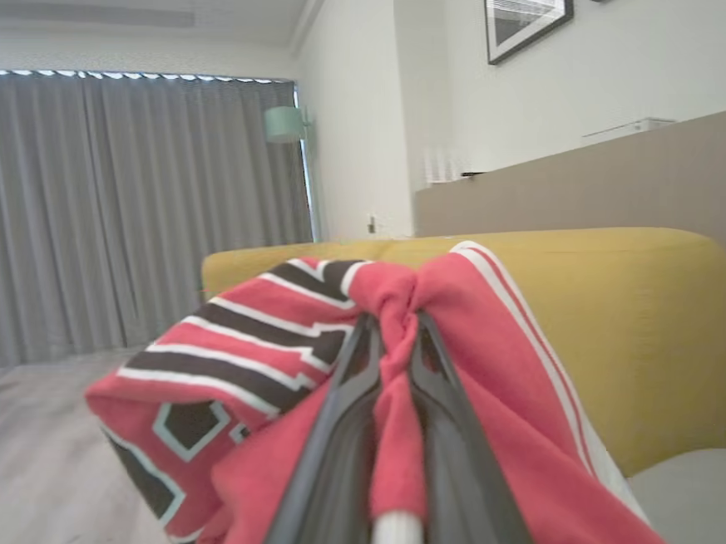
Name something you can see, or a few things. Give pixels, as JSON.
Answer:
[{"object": "cloth", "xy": [252, 363]}]

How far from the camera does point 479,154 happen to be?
5.929 feet

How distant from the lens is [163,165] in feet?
10.67

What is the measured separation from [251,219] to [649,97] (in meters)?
2.96

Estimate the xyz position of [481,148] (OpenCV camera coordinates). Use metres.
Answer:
(0.526, -0.551, 1.792)

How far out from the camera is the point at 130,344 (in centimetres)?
314.9

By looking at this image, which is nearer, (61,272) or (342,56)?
(342,56)

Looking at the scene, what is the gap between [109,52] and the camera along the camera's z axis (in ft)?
10.02

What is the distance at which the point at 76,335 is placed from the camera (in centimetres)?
304.7

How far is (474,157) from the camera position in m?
1.84

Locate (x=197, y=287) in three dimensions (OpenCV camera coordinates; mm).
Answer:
(-1317, 130, 3344)

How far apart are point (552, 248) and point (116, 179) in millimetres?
3275

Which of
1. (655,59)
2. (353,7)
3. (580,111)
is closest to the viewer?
(655,59)

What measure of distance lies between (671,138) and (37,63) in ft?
12.30

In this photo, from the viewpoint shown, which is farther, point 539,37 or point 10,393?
point 10,393

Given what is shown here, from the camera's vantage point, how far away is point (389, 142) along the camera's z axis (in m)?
2.04

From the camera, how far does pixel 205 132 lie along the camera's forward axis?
3.35m

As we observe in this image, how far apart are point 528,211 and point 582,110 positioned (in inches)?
16.03
